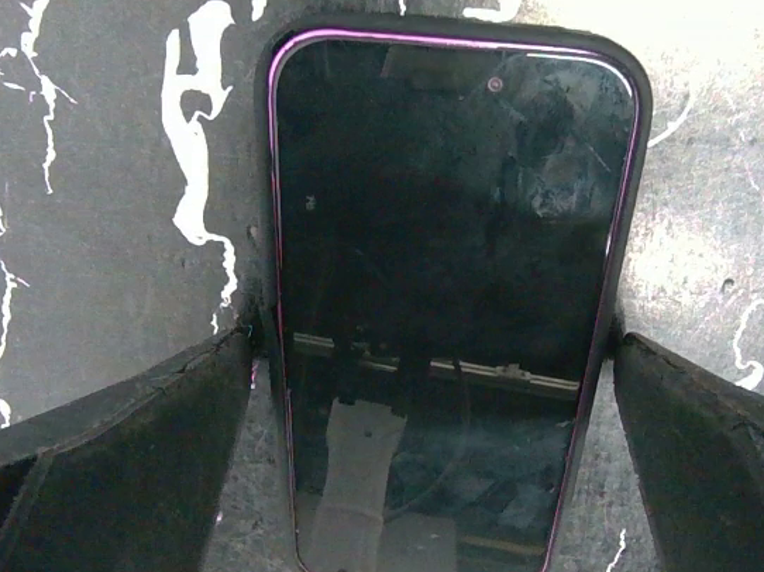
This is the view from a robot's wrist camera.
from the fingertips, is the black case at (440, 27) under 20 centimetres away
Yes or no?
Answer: Yes.
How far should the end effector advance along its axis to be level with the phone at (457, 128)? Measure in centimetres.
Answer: 1.6 centimetres.
